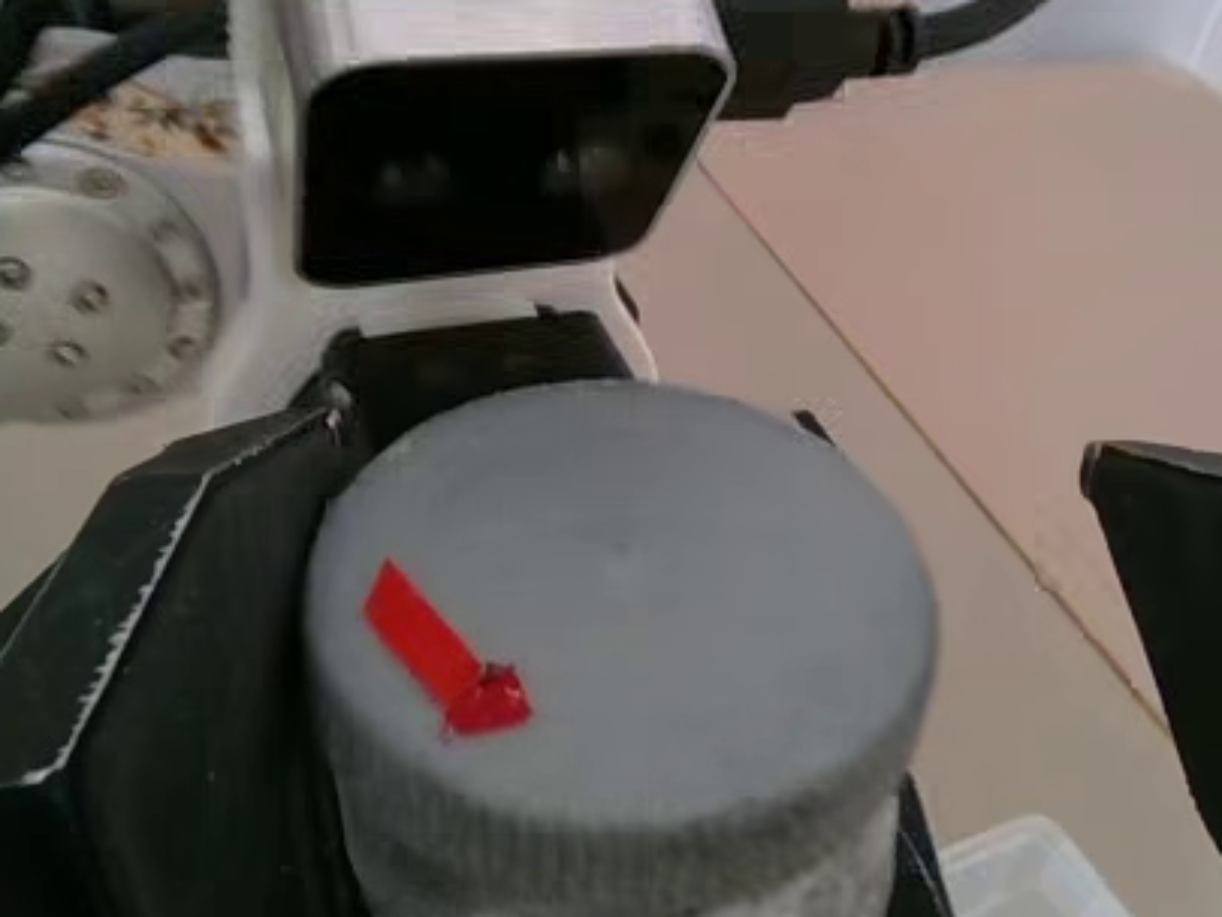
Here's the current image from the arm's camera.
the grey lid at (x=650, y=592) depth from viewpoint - 85 mm
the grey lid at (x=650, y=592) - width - 44 mm
